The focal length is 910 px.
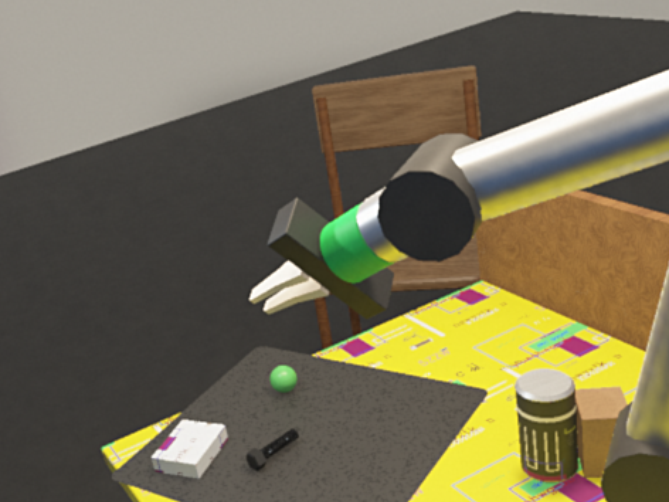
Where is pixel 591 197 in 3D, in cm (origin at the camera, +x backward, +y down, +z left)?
(-135.7, -7.5, -36.1)

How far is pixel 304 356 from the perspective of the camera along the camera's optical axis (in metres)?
1.462

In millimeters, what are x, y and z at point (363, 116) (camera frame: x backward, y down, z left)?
(-2466, -356, -74)

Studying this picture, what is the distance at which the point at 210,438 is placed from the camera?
1.242m

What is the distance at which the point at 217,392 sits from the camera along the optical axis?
139.8 centimetres

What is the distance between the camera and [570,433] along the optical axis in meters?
1.093

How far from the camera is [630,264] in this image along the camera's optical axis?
1.326 metres

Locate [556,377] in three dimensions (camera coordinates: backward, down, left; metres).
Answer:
(-1.100, 0.148, -0.255)

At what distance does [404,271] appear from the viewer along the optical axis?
2.254m

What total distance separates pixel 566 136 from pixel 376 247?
0.189 meters

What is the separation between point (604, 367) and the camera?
1327 mm

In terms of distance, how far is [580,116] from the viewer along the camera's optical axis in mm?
736

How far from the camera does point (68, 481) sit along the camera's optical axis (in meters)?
2.413
